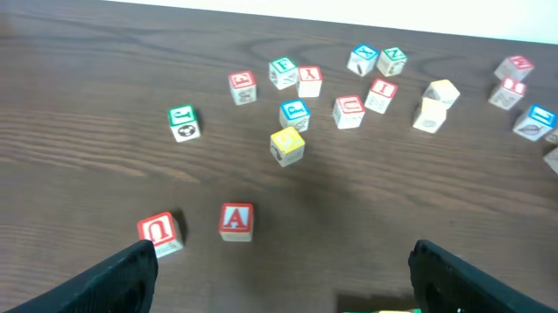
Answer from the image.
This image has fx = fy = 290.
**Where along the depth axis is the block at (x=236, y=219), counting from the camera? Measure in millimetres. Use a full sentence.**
The range from the camera to the block at (x=236, y=219) is 275 mm.

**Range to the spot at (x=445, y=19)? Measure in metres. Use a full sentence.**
The spot at (x=445, y=19) is at a depth of 0.492 m.

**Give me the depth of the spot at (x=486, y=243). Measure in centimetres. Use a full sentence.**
The distance between the lens and the spot at (x=486, y=243) is 30.1 cm.

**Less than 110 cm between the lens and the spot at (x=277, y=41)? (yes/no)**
Yes

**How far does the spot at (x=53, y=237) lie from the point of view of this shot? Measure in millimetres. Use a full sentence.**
The camera is separated from the spot at (x=53, y=237) by 288 mm.

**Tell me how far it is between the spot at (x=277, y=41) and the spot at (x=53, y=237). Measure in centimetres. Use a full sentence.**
The direct distance between the spot at (x=277, y=41) and the spot at (x=53, y=237) works out to 40.5 cm.

